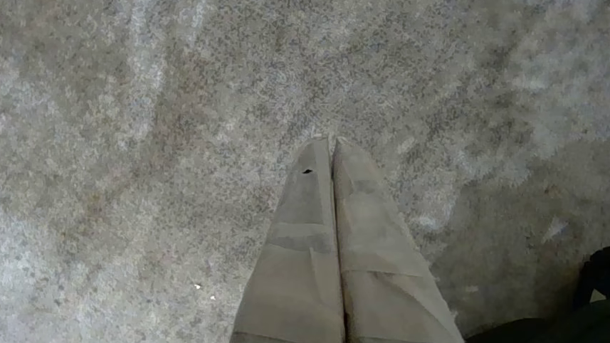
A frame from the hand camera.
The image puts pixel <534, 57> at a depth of 0.499 meters.
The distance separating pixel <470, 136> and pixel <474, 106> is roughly 0.033 meters.
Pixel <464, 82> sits 0.503 meters from the camera.
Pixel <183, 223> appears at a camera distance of 0.531 meters.
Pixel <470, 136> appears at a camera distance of 0.514 meters.
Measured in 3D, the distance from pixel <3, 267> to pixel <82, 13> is 0.320 meters.
